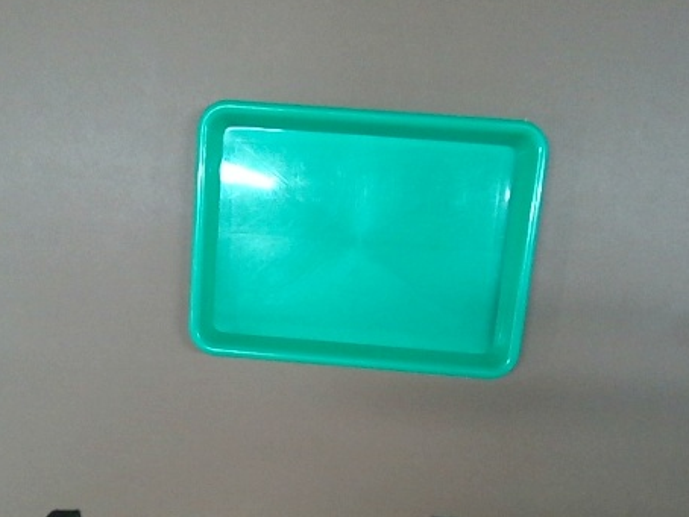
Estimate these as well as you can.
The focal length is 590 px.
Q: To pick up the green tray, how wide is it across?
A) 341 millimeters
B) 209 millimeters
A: A
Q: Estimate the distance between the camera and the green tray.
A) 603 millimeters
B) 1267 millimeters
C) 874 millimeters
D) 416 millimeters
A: A
